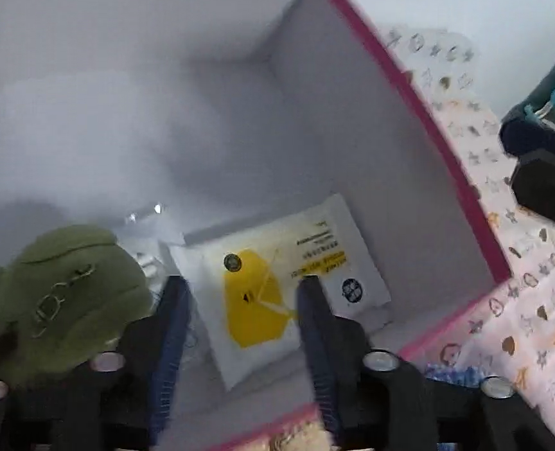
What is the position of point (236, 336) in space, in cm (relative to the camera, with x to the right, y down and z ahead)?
(-2.1, 6.0, 20.5)

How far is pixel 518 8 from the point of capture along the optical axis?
419 millimetres

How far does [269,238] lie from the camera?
0.237 m

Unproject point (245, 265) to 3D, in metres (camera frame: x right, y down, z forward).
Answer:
(-0.018, 0.023, 0.223)

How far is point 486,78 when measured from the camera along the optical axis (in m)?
0.573

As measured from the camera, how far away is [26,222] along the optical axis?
0.193 metres

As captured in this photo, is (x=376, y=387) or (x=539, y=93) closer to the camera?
(x=376, y=387)

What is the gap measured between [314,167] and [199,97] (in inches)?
3.93

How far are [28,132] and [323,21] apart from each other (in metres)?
0.214

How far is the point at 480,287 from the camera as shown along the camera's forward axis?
19.2 cm

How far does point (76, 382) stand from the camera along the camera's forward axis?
0.070m

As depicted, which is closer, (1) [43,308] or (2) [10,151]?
(1) [43,308]

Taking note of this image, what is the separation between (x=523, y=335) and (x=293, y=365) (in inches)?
9.50

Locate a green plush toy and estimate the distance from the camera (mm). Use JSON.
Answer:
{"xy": [30, 306], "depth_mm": 119}

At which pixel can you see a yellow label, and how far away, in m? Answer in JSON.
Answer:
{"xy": [273, 293], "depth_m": 0.223}

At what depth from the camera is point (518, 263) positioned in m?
0.348

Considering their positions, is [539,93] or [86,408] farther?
[539,93]

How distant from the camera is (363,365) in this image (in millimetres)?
78

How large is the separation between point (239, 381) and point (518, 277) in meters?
0.293
